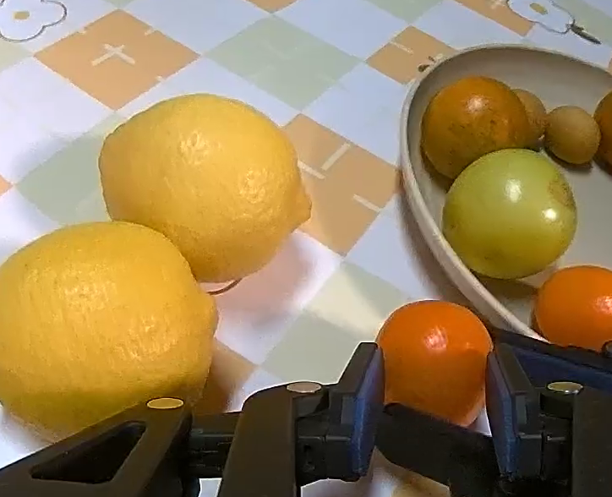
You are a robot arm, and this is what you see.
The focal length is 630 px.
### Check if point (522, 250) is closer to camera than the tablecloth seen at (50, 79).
Yep.

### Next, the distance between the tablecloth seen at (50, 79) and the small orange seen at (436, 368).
201 mm.

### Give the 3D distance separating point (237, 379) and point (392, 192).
106 mm.

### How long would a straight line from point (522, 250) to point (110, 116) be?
169 mm.

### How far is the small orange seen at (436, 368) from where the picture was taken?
157 mm.

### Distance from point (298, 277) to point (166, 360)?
87 mm.

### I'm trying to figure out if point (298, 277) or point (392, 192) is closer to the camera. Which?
Point (298, 277).

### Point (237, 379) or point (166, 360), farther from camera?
Point (237, 379).

